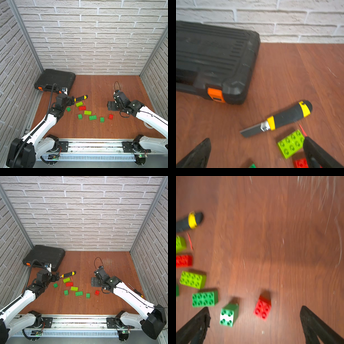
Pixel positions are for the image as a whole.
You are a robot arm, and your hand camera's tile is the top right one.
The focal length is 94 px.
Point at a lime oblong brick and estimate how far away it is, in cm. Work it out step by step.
Pixel: (290, 143)
Endpoints: (280, 152), (303, 136)
Size in pixels = sqrt((303 - 280)^2 + (152 - 136)^2) = 28 px
Actual size: about 6.6 cm
Distance = focal length * actual size / size in pixels = 94 * 6.6 / 28 = 22.2 cm
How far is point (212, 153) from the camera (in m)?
0.221
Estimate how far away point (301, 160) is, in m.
0.206
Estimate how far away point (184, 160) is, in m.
0.066
